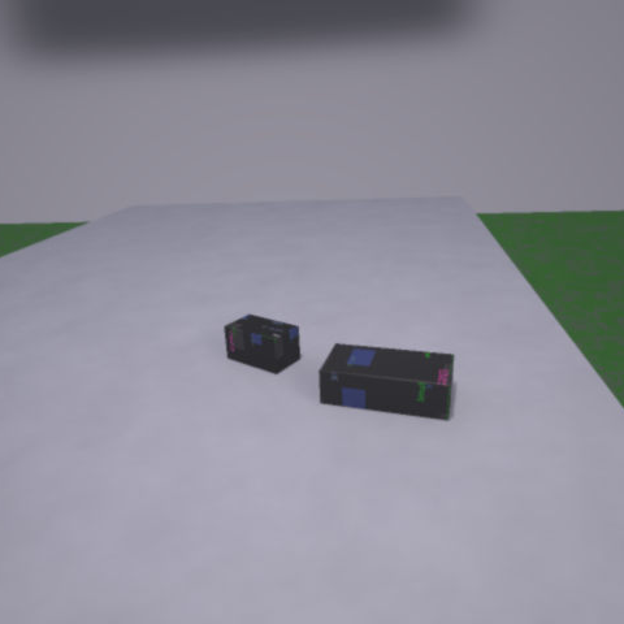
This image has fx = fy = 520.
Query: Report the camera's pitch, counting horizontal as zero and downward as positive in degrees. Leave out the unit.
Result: 21
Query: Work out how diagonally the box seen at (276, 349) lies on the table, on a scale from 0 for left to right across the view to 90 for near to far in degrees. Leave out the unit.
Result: 35
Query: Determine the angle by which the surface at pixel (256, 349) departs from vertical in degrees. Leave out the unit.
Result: 0
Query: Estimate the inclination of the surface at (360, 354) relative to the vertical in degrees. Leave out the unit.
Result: 90
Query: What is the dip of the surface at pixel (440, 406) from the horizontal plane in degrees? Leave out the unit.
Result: 90
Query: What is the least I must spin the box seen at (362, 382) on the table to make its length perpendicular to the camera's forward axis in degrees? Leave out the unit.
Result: 17
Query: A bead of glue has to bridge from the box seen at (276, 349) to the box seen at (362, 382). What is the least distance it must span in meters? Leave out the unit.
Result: 0.044
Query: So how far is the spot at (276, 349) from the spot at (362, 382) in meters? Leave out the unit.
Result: 0.094
